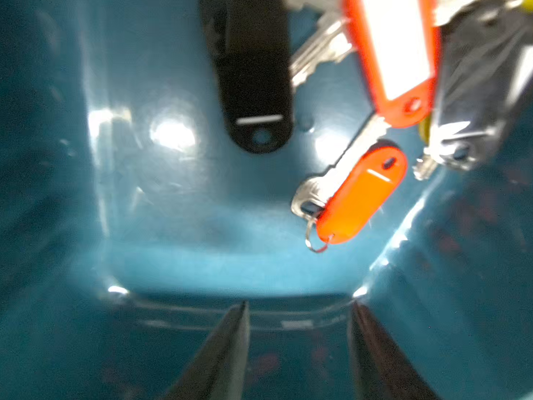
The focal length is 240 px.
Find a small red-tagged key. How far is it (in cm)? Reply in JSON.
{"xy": [388, 0], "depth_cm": 6.3}
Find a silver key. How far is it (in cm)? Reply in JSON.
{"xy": [318, 188], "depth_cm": 9.7}
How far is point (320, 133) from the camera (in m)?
0.085
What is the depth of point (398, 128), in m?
0.086
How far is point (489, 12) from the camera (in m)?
0.067
